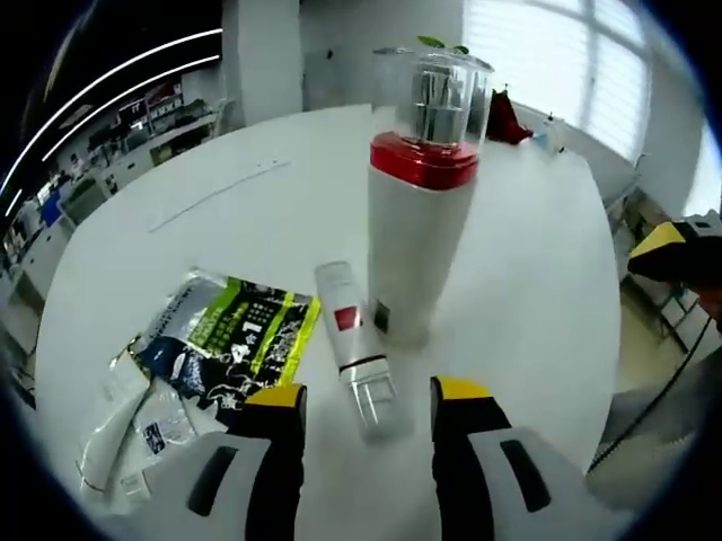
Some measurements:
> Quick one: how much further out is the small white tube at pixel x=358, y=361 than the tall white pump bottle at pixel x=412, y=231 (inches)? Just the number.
1.4
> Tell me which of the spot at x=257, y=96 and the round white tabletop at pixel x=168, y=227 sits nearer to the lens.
round white tabletop at pixel x=168, y=227
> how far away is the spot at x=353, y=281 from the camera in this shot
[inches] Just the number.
6.6
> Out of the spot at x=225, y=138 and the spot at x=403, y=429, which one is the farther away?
spot at x=225, y=138
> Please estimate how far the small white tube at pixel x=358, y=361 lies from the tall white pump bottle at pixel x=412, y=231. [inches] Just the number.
3.0
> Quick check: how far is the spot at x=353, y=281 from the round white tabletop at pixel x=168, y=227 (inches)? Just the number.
12.8
